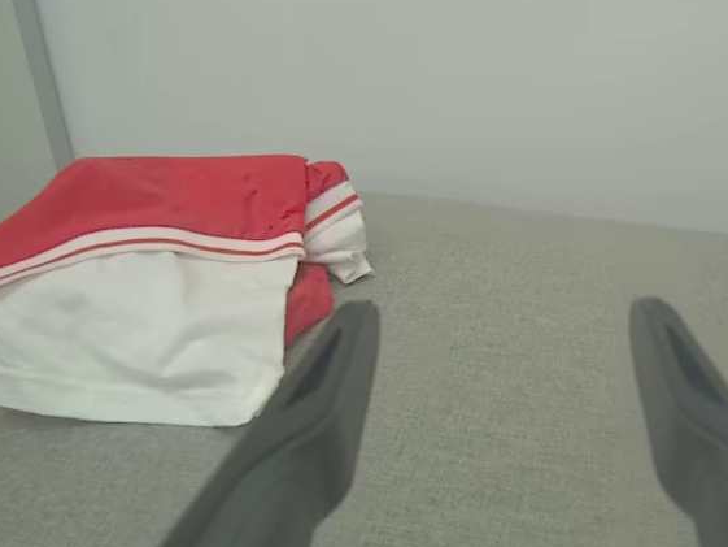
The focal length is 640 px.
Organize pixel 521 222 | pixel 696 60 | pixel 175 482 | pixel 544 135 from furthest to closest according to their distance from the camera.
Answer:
1. pixel 544 135
2. pixel 696 60
3. pixel 521 222
4. pixel 175 482

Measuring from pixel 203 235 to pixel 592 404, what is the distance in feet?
0.72

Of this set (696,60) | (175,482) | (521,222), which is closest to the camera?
(175,482)

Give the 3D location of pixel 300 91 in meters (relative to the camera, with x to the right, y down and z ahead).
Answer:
(-0.066, -0.198, 0.730)

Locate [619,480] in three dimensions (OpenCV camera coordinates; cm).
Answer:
(10.3, 8.6, 24.5)

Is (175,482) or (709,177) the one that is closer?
(175,482)

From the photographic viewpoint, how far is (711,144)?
57.5 centimetres

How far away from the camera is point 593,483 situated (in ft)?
0.80

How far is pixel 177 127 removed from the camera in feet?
2.68

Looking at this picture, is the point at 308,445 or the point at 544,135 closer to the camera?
the point at 308,445

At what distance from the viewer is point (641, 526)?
22.5 cm

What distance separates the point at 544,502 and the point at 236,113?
63.5 centimetres

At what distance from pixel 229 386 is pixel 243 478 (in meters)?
0.23

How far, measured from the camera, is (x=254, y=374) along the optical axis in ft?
0.99

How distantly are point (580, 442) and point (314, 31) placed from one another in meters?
0.56

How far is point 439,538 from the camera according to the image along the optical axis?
237mm

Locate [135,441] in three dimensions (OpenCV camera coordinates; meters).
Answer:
(-0.096, 0.073, 0.305)

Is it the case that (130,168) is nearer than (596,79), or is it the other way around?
(130,168)

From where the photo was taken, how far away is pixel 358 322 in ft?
0.33

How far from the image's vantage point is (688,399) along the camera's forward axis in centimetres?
7.2

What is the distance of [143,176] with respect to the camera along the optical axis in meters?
0.38

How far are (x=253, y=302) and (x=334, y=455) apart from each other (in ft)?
0.83

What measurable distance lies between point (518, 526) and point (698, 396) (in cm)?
18.2
